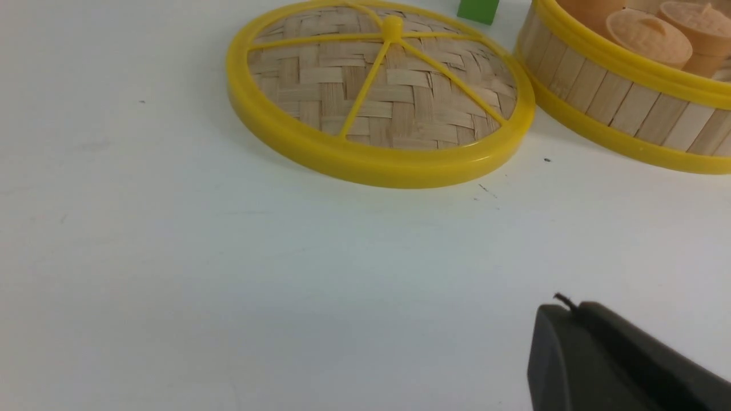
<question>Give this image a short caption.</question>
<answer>Yellow-rimmed woven lid beside an open basket</answer>
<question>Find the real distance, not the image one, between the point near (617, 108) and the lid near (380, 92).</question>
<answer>0.168 meters</answer>
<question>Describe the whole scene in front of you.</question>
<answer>You are looking over a mostly empty white surface, with a dark gripper part at the lower right. Near the top is a round woven lid with a yellow rim, spokes and a central knob, with part of a green object behind it. At the upper right, a round basket with yellow bands holds several light brown items.</answer>
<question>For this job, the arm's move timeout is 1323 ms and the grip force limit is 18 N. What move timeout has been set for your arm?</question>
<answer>1323 ms</answer>
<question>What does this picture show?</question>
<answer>A round woven lid with a yellow rim lies on a white surface beside an open yellow-trimmed basket holding light brown items, with a green object behind them.</answer>
